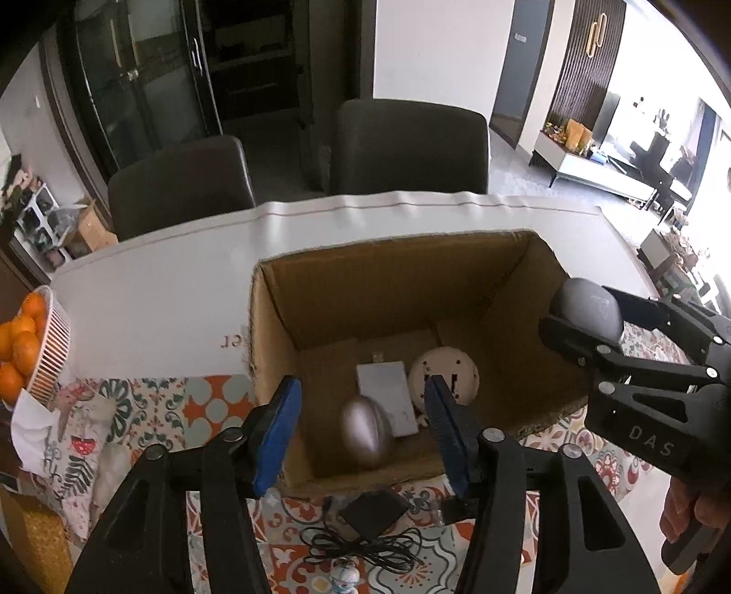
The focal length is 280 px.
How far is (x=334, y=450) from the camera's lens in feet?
0.816

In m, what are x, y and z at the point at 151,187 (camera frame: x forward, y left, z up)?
(0.413, 0.432, 0.252)

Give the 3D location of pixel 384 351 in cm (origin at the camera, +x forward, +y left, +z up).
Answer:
(30.5, -2.4, -4.4)

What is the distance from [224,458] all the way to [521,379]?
285mm

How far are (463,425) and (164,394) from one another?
1.143ft

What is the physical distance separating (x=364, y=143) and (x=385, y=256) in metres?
0.478

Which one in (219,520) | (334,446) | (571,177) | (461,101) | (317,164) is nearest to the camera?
(219,520)

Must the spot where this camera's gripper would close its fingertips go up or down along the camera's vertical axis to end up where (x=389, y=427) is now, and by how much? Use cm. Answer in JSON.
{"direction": "down", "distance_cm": 7.0}

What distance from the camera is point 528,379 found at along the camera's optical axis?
0.245 metres

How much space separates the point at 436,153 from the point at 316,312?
1.749 feet

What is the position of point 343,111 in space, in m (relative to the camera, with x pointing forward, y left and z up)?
(0.498, 0.041, 0.433)

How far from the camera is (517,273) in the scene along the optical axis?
0.779ft

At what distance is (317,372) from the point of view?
0.954ft

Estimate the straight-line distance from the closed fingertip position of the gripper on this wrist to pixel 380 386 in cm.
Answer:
13.5

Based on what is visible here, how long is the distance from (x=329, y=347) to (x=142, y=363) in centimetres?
26.8

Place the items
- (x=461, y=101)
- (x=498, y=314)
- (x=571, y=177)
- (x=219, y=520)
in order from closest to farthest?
(x=219, y=520) < (x=498, y=314) < (x=461, y=101) < (x=571, y=177)

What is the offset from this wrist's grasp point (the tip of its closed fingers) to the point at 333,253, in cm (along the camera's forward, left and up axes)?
(6.1, 2.0, 7.5)

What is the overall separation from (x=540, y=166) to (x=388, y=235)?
2.566 m

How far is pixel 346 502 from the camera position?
22.9 centimetres

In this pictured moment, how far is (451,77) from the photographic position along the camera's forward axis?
0.878m

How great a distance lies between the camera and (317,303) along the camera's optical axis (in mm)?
234

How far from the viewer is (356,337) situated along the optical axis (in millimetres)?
303

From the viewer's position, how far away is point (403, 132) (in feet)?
1.760

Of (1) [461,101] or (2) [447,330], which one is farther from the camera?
(1) [461,101]

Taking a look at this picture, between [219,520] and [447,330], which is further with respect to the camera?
[447,330]

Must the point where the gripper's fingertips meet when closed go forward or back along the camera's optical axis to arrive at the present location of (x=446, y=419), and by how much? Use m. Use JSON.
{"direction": "back", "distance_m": 0.043}

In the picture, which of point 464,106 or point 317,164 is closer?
point 464,106
